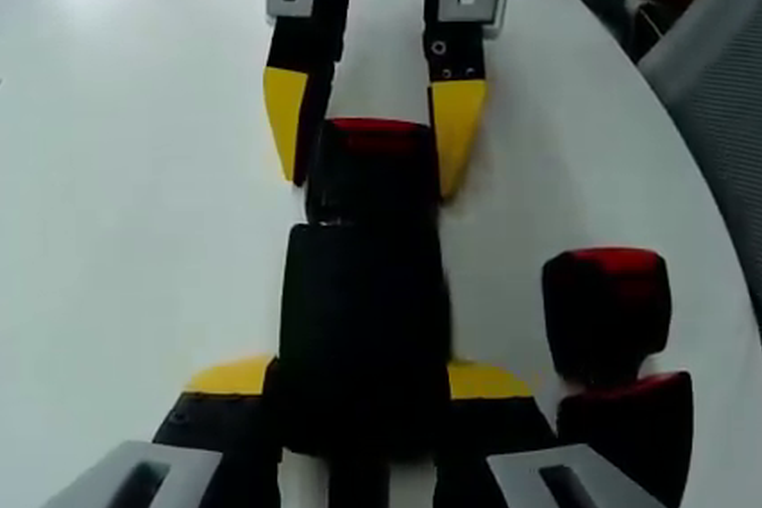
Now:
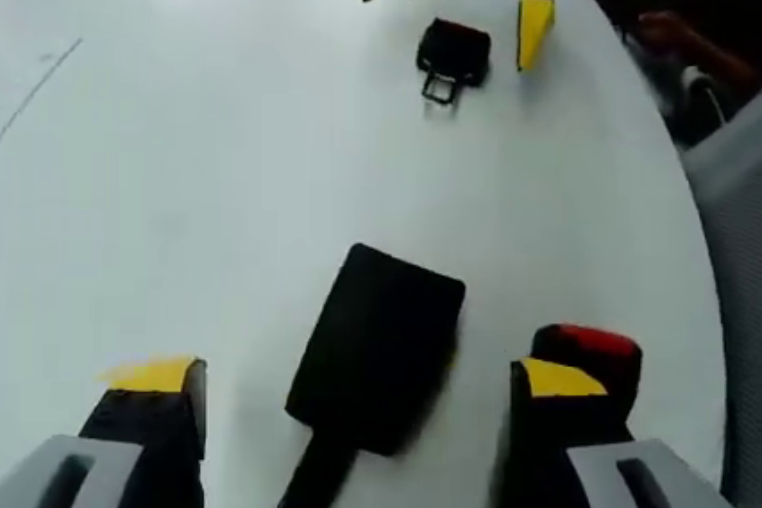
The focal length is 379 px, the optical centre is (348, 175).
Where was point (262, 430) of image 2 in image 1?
hidden
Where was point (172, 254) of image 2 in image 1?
[124, 286]
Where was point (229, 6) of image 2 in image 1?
[140, 15]
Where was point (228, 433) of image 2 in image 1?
hidden
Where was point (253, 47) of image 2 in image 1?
[170, 49]
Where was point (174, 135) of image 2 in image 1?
[102, 157]
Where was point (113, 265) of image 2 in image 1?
[66, 313]
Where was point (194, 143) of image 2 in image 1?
[124, 161]
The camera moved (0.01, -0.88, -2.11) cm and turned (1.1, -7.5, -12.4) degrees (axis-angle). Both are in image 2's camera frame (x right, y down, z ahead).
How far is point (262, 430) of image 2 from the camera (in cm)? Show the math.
In image 1: hidden, so can't triangulate
Estimated depth ≈ 13.3 cm
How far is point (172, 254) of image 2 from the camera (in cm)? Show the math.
In image 1: (124, 286)
Lens distortion: too large to triangulate
Estimated depth ≈ 18.1 cm
